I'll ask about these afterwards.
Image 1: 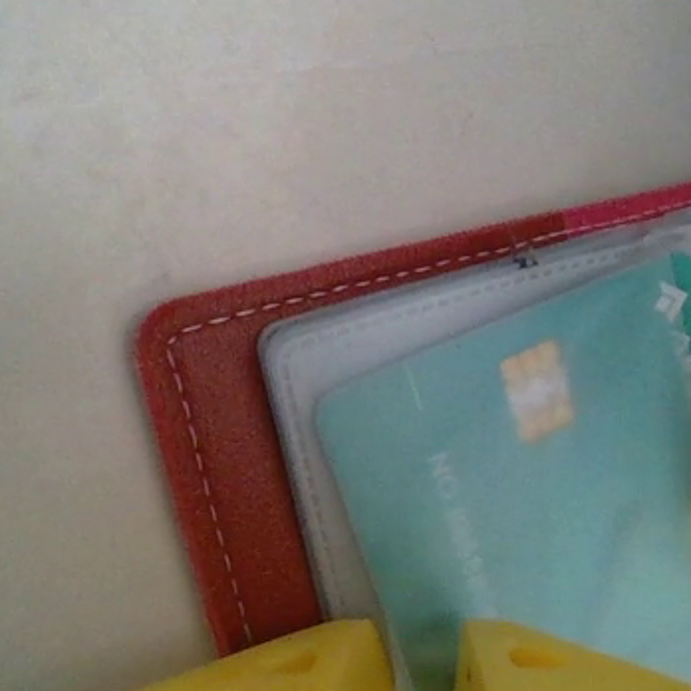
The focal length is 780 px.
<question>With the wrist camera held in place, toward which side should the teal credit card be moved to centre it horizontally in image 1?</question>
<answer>Left</answer>
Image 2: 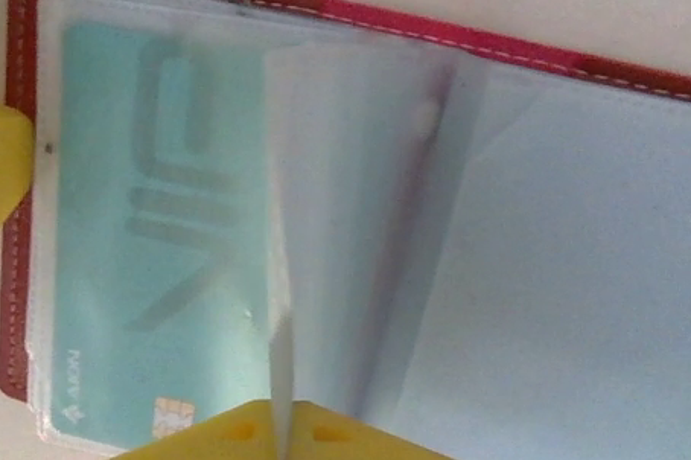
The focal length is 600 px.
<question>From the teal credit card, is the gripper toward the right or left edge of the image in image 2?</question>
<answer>Right</answer>
